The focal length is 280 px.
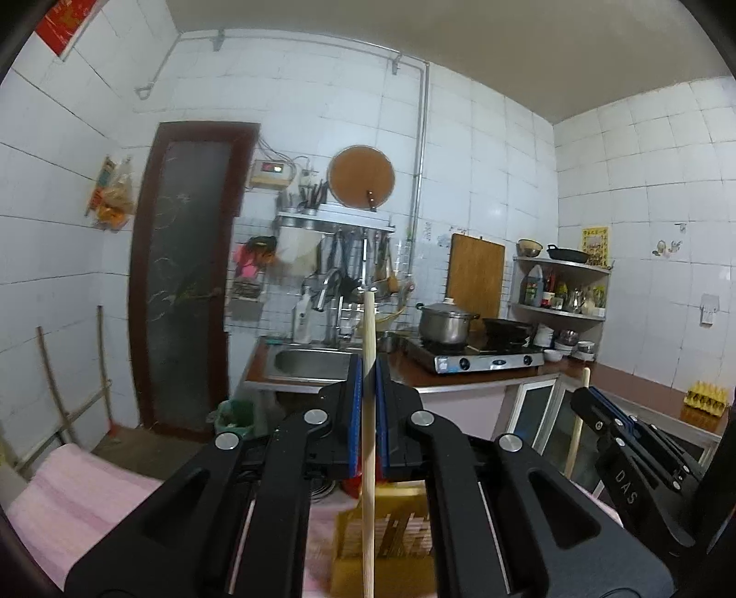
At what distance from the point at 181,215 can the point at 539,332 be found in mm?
2365

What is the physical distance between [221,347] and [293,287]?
0.52 m

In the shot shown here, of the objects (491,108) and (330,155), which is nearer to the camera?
(330,155)

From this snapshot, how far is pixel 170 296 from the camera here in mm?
1267

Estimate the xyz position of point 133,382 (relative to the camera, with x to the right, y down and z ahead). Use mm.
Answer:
(-1418, 541, 1216)

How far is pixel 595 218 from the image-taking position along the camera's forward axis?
1.56 meters

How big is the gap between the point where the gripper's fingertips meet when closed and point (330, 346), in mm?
1306

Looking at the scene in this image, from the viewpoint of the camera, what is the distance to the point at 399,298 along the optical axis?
153.9cm

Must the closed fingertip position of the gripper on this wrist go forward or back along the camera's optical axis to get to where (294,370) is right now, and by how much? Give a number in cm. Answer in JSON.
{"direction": "forward", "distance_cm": 88.1}

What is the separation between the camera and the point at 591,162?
5.018 ft

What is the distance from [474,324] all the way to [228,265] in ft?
4.75

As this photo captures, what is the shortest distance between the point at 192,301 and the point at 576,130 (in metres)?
3.07

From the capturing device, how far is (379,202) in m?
1.49

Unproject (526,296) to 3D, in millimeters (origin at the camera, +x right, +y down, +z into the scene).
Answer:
(1070, 20, 1711)

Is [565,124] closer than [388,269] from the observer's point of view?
No

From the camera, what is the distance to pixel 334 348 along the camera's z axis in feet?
4.49

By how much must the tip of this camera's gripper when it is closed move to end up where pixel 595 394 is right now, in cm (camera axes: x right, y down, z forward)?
(14.8, 3.1, 0.1)

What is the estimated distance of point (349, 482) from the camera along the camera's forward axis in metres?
1.06

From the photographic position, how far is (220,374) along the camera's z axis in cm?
137.4

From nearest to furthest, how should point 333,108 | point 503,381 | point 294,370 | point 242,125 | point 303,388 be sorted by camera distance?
1. point 303,388
2. point 294,370
3. point 503,381
4. point 242,125
5. point 333,108

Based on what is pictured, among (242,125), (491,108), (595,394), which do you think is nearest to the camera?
(595,394)

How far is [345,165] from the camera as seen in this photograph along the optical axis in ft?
4.63

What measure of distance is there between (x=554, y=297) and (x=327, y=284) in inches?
57.62

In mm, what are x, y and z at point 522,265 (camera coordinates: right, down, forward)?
(1083, -195, 1778)

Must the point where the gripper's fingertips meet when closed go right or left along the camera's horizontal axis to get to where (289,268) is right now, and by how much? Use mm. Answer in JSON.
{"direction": "left", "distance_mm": 363}

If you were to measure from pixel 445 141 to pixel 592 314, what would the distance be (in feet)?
4.90

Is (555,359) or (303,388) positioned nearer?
(303,388)
